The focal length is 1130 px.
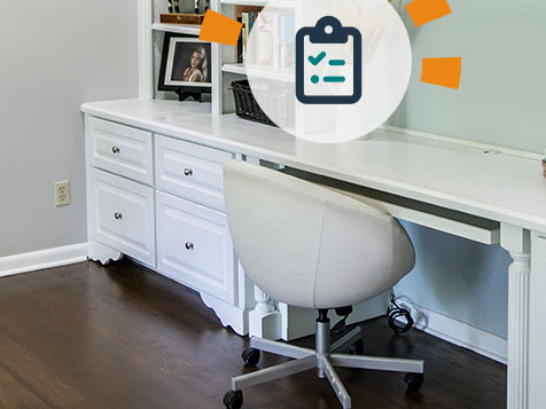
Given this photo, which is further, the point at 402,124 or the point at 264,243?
the point at 402,124

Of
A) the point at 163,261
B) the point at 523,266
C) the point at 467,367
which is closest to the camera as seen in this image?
the point at 523,266

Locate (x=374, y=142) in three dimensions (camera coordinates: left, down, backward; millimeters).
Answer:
(-364, -222, -4040)

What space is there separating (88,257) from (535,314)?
280cm

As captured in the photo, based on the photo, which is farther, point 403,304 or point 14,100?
point 14,100

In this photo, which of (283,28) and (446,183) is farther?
(283,28)

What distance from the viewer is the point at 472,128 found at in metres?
3.87

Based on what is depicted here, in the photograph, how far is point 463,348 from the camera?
13.0 ft

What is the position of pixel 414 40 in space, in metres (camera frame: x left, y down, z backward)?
(-0.51, -0.59, -4.06)

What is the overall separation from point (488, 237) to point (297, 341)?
1238 millimetres

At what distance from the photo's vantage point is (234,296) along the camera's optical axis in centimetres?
415

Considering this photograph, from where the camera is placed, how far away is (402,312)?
13.7 feet

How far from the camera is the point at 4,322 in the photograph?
436cm

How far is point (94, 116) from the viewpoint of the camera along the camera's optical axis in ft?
16.6

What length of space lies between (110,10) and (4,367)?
6.30ft

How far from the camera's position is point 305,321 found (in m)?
4.09

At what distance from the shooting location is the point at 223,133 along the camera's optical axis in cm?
433

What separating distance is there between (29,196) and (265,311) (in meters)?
1.50

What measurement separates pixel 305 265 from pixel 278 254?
0.10 metres

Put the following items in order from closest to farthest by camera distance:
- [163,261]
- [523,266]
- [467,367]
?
[523,266]
[467,367]
[163,261]

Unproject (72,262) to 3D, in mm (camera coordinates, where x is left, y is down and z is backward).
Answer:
(904, 264, -5205)

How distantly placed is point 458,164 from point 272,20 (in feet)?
3.99

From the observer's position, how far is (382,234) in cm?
326
